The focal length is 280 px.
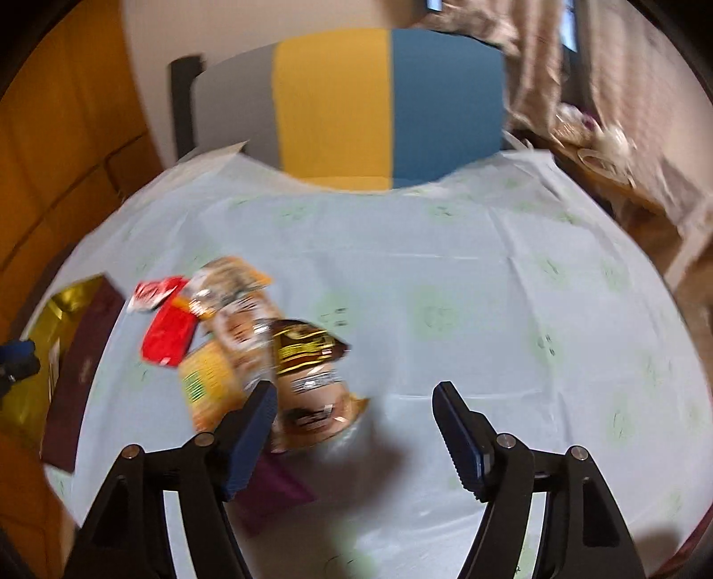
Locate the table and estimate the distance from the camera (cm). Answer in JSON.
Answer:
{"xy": [490, 312], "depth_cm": 25.7}

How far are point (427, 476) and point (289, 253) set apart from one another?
0.28m

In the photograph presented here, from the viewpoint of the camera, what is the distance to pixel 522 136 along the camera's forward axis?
0.72 m

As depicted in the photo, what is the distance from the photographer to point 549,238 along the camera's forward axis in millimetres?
328

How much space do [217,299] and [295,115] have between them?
79.5 cm

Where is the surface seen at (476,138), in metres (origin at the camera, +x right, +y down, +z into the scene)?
(0.399, -0.558, 0.691)

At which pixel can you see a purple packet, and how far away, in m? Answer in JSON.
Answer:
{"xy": [272, 490], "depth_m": 0.144}

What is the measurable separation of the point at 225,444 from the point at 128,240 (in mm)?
570

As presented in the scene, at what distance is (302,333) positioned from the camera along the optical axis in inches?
8.54

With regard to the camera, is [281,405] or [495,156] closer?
[281,405]

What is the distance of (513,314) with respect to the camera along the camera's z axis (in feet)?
0.83

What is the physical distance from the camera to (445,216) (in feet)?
1.18

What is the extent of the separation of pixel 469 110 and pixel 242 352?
91.5 centimetres

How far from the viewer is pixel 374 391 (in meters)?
0.22

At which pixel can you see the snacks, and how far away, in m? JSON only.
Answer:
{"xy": [250, 352], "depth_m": 0.225}

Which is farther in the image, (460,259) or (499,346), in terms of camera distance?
(460,259)

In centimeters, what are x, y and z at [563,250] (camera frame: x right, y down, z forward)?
(31.2, -8.8, 31.1)

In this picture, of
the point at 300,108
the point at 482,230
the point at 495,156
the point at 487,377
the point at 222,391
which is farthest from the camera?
the point at 300,108

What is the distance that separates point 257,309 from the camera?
0.25 m

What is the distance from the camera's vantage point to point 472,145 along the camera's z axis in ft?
2.33
